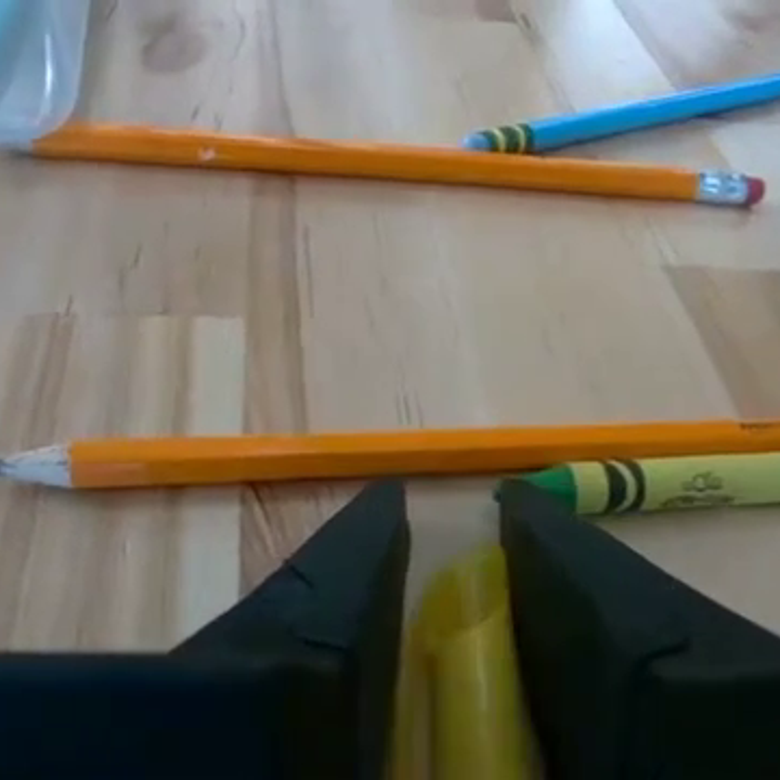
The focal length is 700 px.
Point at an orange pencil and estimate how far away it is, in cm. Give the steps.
Location: (81, 141)
Endpoints: (45, 138), (762, 188)
Span in pixels = sqrt((762 - 45)**2 + (188 - 138)**2) = 719 px
Actual span ~ 16.3 cm
Distance from the camera = focal length * actual span / span in pixels = 700 * 16.3 / 719 = 15.9 cm
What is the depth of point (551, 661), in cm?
8.2
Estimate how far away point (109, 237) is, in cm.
13.7
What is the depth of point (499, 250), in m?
0.149
